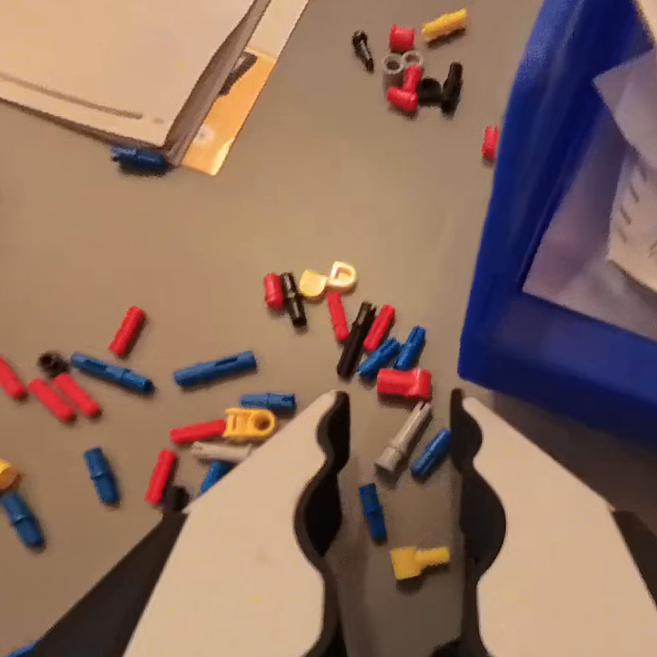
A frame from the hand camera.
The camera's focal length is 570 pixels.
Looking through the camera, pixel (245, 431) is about 16.2 cm away.
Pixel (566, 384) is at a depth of 12.2 cm.
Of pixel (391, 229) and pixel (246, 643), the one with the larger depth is pixel (391, 229).
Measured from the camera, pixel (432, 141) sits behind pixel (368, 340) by 3.2 cm.
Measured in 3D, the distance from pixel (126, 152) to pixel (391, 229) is 8.7 cm.
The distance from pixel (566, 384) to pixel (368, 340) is 6.6 cm.
